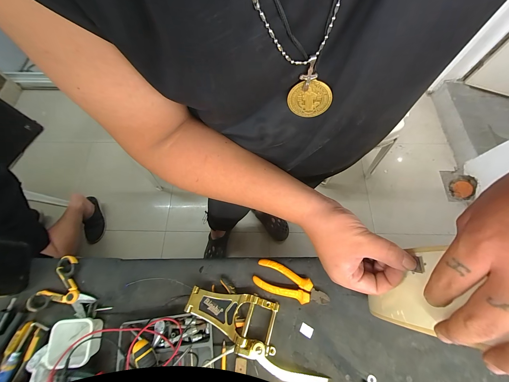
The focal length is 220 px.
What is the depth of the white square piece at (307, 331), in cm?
43.0
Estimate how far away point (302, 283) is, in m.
0.440
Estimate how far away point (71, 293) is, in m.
0.448
